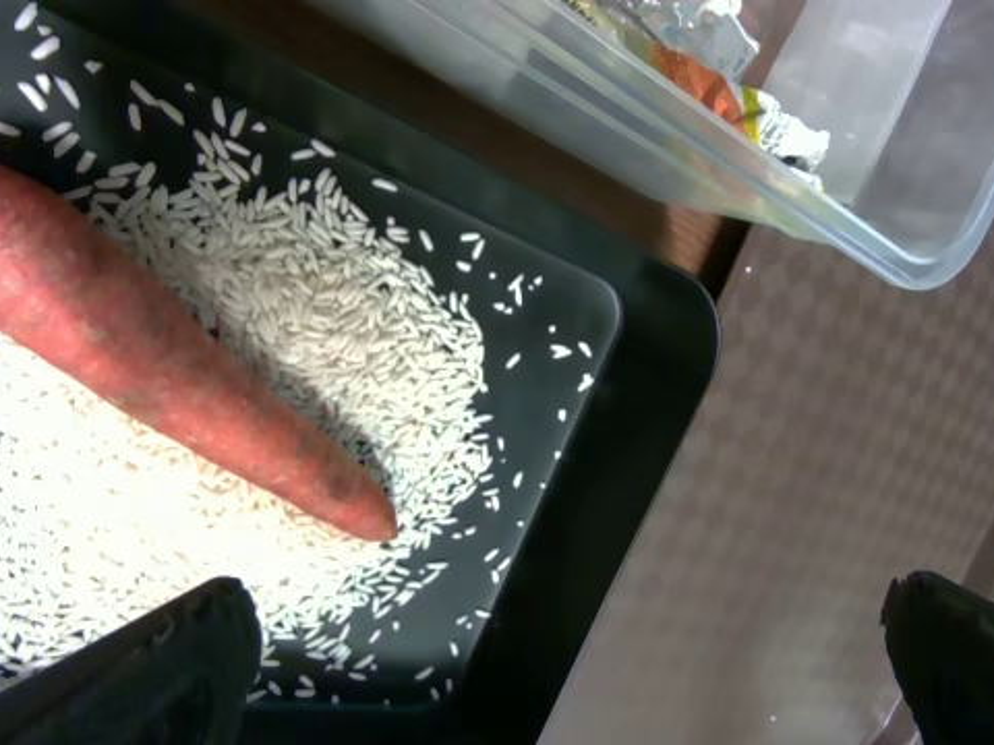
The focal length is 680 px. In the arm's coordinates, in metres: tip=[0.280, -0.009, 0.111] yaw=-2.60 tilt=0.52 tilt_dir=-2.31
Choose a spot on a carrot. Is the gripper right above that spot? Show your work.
Carrot: at (3, 241)
Going straight down, the gripper lands at: (364, 379)
Error right in the picture ≈ -0.071 m
Error up in the picture ≈ 0.045 m
Picture right, in the arm's axes = (cos(yaw), sin(yaw)) = (cos(-2.60), sin(-2.60)) = (-0.857, -0.516)
Picture up, in the arm's axes = (-sin(yaw), cos(yaw)) = (0.516, -0.857)
Move = error right * picture right + error up * picture up = -0.071 * (-0.857, -0.516) + 0.045 * (0.516, -0.857) = (0.084, -0.002) m
New position = tip + move = (0.280, -0.009) + (0.084, -0.002) = (0.364, -0.011) m
Distance to move = sqrt(0.084^2 + (-0.002)^2) = 0.084 m
Lined up (within 0.02 m)? 0.084 >= 0.02, so no
